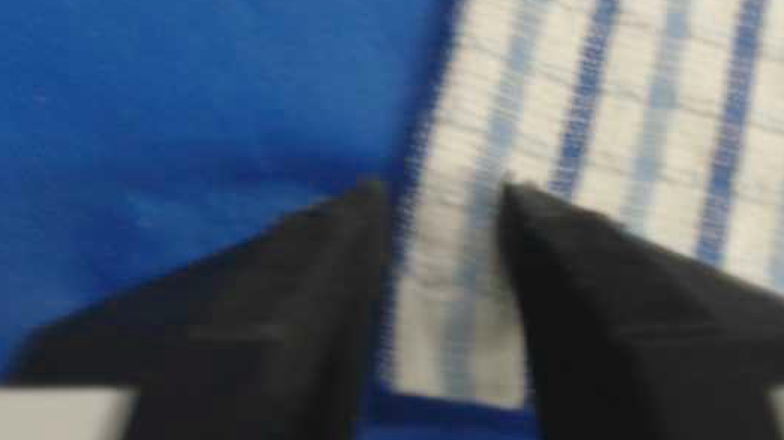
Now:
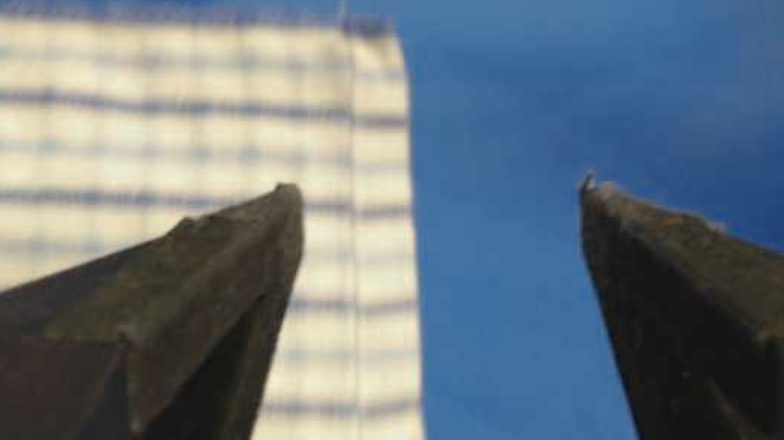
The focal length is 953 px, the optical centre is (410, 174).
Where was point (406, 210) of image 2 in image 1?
out of view
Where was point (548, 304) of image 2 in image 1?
out of view
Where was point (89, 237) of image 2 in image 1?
out of view
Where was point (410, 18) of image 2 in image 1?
out of view
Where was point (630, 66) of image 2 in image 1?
out of view
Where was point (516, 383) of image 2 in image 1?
out of view
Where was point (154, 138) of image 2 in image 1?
out of view
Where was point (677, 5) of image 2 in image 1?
out of view
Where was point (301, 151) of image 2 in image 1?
out of view
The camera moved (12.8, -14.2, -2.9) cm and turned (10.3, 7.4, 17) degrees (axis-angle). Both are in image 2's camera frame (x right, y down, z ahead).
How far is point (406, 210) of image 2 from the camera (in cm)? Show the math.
In image 1: out of view, so can't triangulate
Depth: about 28.3 cm
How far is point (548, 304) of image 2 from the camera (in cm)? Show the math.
In image 1: out of view, so can't triangulate
Depth: about 28.3 cm
